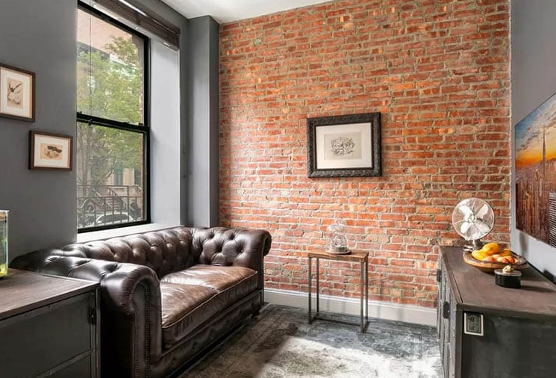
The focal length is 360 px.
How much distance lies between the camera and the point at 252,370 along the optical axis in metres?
2.37

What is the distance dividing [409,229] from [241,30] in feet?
8.92

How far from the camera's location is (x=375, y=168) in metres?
3.35

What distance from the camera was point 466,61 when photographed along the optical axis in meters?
3.07

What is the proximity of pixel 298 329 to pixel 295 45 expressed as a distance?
9.00ft

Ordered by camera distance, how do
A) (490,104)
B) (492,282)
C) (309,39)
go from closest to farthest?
(492,282) → (490,104) → (309,39)

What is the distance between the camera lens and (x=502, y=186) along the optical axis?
299 cm

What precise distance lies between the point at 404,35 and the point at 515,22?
837mm

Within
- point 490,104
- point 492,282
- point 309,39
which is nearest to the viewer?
point 492,282

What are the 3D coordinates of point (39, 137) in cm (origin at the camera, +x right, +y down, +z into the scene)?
(-159, -34, 234)

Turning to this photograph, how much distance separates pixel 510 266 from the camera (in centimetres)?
187

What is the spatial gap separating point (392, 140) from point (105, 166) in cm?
267

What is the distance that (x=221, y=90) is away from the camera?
4.01 m

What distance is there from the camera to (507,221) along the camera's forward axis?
2.99 metres

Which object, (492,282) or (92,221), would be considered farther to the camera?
(92,221)

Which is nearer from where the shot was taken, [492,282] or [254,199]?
[492,282]

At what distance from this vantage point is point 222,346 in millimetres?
2711

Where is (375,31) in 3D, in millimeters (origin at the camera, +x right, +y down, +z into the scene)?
(908, -1480, 3348)

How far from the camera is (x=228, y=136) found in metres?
3.97

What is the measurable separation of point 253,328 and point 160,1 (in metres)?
3.22

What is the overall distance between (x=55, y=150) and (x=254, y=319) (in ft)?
7.04

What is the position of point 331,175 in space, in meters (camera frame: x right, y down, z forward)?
(0.53, -0.13, 3.52)

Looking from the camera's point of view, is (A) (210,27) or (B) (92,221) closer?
(B) (92,221)
